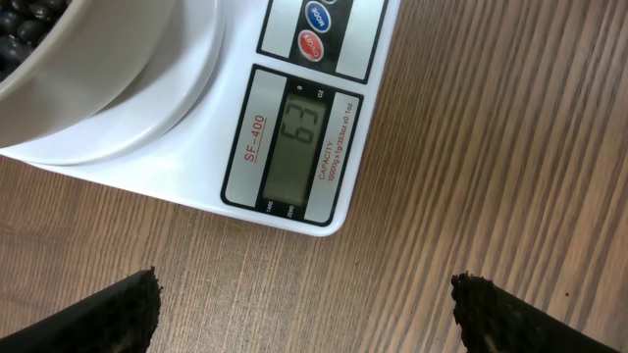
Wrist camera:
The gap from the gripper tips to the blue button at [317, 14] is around 125 mm.
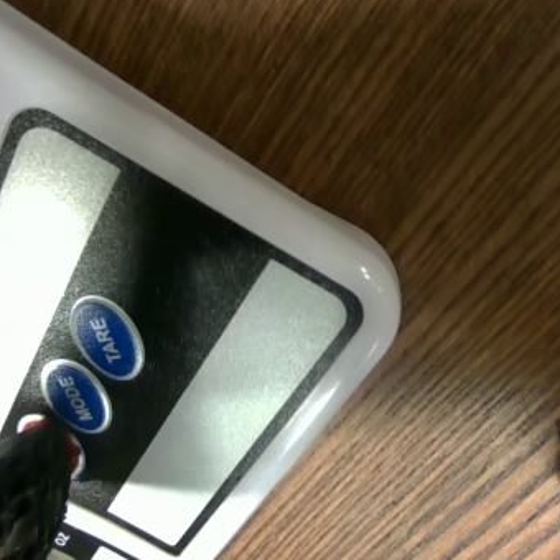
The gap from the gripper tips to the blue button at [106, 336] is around 42 mm.
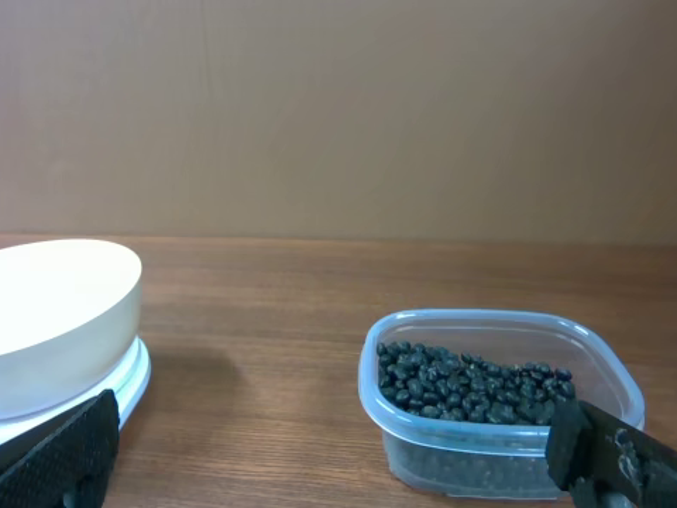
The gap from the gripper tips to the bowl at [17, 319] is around 390 mm.
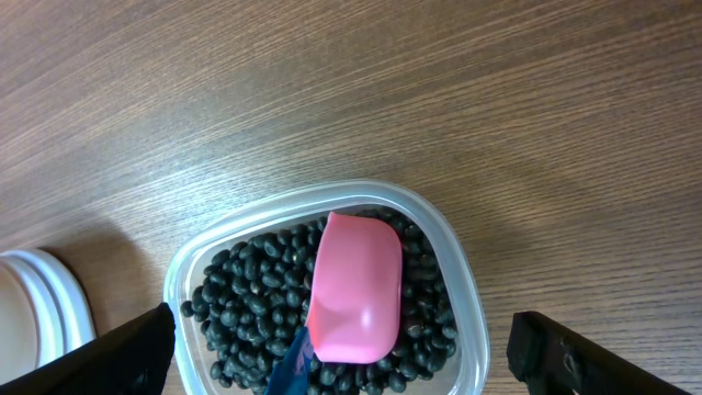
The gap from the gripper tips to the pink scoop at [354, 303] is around 63 mm.
